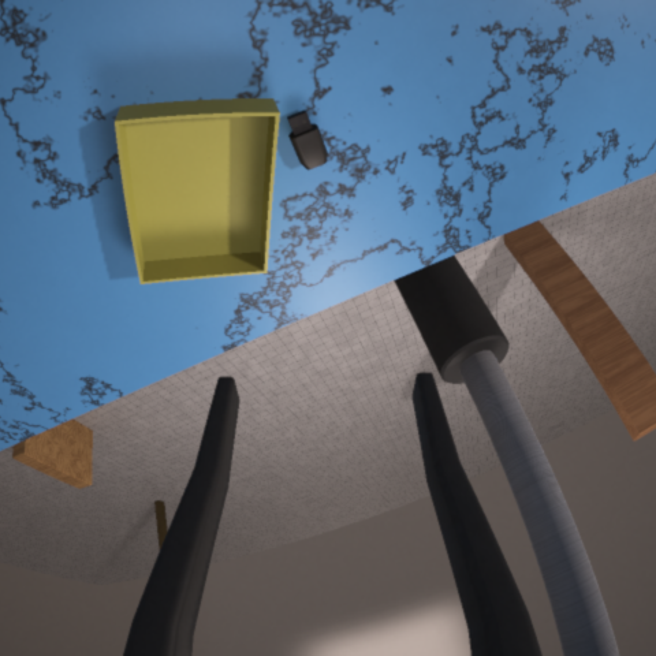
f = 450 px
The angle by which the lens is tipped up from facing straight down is 52 deg.
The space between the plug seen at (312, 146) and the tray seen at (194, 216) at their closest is 8 millimeters.
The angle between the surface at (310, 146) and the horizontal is 0 deg.
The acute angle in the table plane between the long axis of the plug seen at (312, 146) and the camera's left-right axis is 73 deg.
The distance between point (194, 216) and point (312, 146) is 91 millimeters.
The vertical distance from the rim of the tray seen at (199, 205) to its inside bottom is 21 millimeters.
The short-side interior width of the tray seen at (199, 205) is 85 millimeters.
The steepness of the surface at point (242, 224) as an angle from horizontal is 0 deg.
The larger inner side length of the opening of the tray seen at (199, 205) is 114 millimeters.
